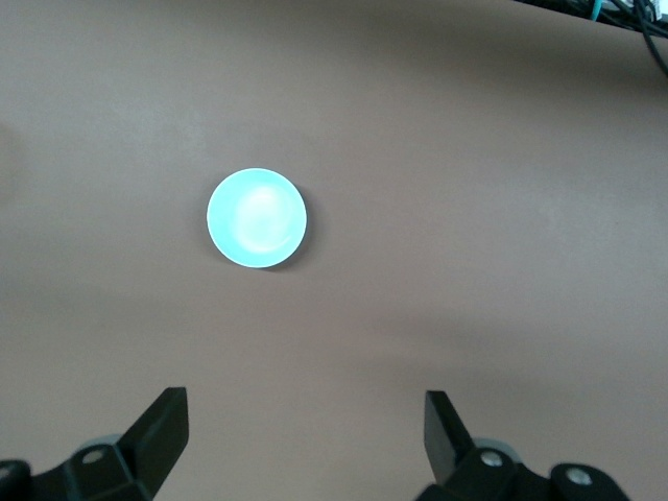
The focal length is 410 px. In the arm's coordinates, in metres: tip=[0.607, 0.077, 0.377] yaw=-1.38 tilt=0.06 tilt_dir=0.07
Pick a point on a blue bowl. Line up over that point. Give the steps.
Blue bowl: at (256, 213)
Where the gripper would land: (324, 280)
Offset right in the picture ~ -0.087 m
Offset up in the picture ~ 0.089 m
Picture right, in the arm's axes = (cos(yaw), sin(yaw)) = (cos(-1.38), sin(-1.38)) = (0.190, -0.982)
Picture up, in the arm's axes = (-sin(yaw), cos(yaw)) = (0.982, 0.190)
Move = offset right * picture right + offset up * picture up = -0.087 * (0.190, -0.982) + 0.089 * (0.982, 0.190) = (0.071, 0.102) m
New position = tip + move = (0.607, 0.077) + (0.071, 0.102) = (0.678, 0.179) m
Length of the move = sqrt(0.071**2 + 0.102**2) = 0.124 m
Lined up to begin with (within 0.02 m)? 0.124 >= 0.02, so no
